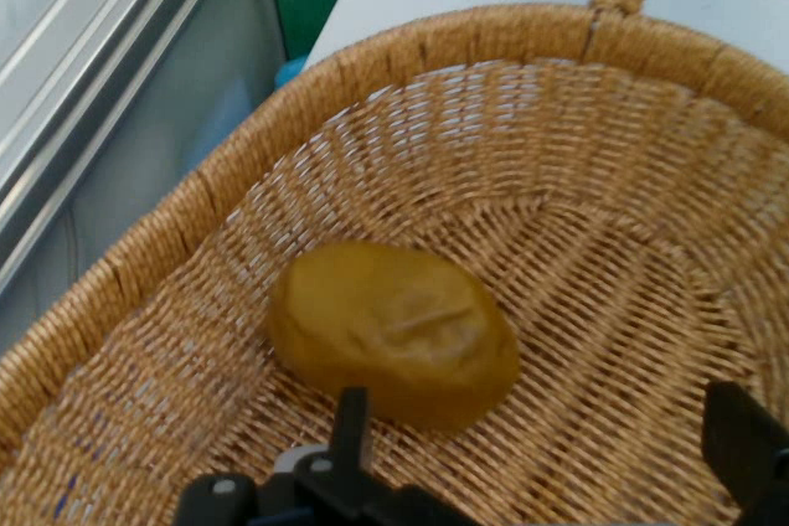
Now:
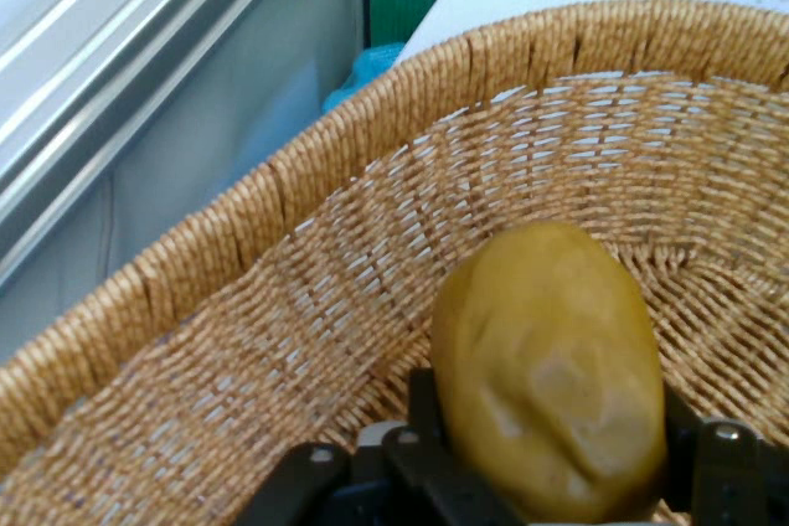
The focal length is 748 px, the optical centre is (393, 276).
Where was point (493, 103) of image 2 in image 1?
[368, 102]
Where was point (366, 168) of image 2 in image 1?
[275, 165]
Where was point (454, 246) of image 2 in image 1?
[359, 217]
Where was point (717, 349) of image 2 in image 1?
[571, 268]
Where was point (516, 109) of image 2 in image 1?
[388, 104]
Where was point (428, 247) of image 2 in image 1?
[338, 221]
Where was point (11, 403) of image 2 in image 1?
[29, 370]
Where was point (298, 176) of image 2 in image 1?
[220, 178]
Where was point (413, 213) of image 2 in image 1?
[321, 196]
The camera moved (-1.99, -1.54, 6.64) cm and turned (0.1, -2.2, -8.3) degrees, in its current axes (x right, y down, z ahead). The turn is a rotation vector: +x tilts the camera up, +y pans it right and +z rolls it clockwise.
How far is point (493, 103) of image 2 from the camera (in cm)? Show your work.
In image 1: (368, 102)
Lens distortion: small
Without the rotation = (368, 102) rotated by (-0.1, 2.2, 8.3) degrees = (422, 104)
Disparity in x = 422 - 493 = -71 px
Pixels from centre = 422 - 393 = 29 px
Depth = (focal length * move right - pixels from centre * move ahead) / disparity = (748 * (-1.99) - 29 * 6.64) / (-71) = (-1488.52 - 192.56) / (-71) = -1681.08 / (-71) = 23.7 cm
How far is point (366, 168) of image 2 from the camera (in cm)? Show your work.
In image 1: (275, 165)
Lens distortion: small
Without the rotation = (275, 165) rotated by (-0.1, 2.2, 8.3) degrees = (321, 153)
Disparity in x = 321 - 366 = -45 px
Pixels from centre = 321 - 393 = -72 px
Depth = (focal length * move right - pixels from centre * move ahead) / disparity = (748 * (-1.99) - (-72) * 6.64) / (-45) = (-1488.52 - (-478.08)) / (-45) = -1010.44 / (-45) = 22.5 cm
